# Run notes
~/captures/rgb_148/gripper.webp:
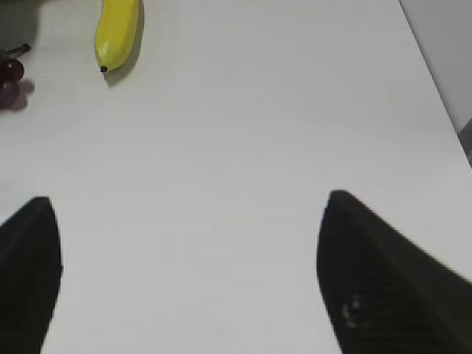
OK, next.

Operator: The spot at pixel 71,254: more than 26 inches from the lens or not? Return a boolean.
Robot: false
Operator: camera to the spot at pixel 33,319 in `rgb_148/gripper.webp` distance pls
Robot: 4.0 inches
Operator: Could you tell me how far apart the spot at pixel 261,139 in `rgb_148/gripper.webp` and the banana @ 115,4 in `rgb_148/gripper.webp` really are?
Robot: 7.1 inches
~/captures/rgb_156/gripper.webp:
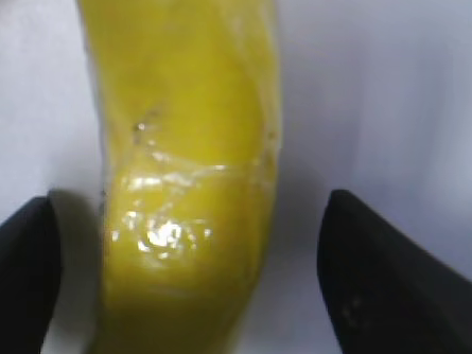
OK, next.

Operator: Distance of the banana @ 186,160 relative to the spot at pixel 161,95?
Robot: 0.5 inches
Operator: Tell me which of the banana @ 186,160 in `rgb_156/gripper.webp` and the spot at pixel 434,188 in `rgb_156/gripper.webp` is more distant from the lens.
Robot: the spot at pixel 434,188 in `rgb_156/gripper.webp`
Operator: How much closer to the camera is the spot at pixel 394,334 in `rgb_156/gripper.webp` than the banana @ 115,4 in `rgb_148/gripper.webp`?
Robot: 14.2 inches
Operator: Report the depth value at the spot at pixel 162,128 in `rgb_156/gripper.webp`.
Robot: 3.4 inches
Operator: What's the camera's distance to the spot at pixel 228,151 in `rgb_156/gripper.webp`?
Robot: 3.4 inches
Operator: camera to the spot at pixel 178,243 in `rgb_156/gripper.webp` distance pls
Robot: 3.4 inches
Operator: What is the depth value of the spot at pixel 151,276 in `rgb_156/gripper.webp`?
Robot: 3.5 inches
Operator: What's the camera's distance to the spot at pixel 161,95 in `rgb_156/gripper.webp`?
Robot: 3.4 inches
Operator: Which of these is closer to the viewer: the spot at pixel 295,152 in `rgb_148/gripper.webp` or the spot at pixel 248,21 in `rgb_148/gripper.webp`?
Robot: the spot at pixel 295,152 in `rgb_148/gripper.webp`
